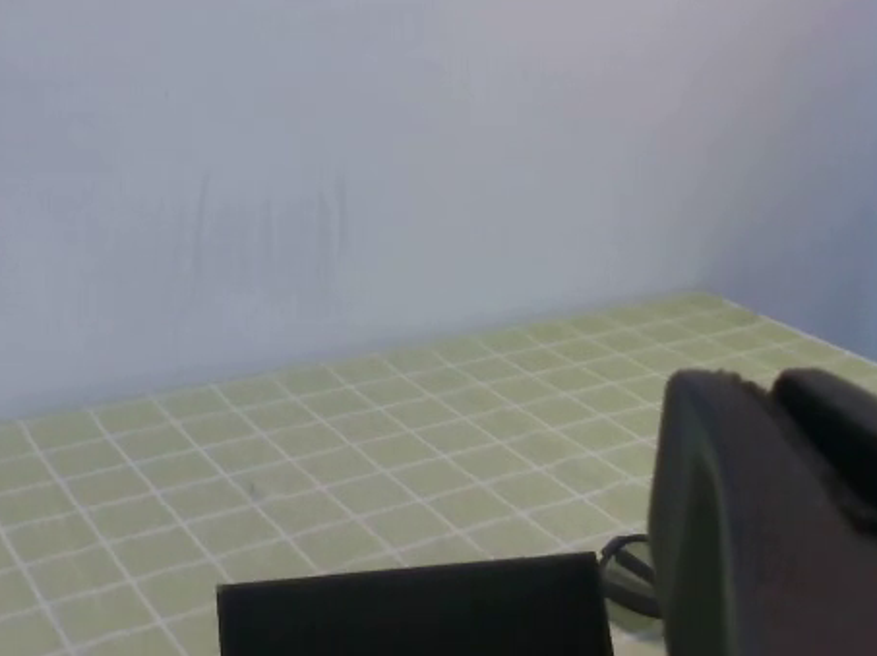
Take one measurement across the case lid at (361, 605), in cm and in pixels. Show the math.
Real size ≈ 16.3 cm
Endpoints: (217, 605), (604, 605)
Size in pixels = 604 − 217 = 387 px
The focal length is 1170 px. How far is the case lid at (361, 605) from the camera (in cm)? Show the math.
Distance = focal length × real size ÷ size in pixels = 1170 × 16.3 ÷ 387 = 49.3 cm
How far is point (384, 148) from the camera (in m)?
0.89
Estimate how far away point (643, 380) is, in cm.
88.8
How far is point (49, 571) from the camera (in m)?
0.62
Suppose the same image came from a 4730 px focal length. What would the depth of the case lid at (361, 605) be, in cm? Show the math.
Distance = focal length × real size ÷ size in pixels = 4730 × 16.3 ÷ 387 = 199.2 cm
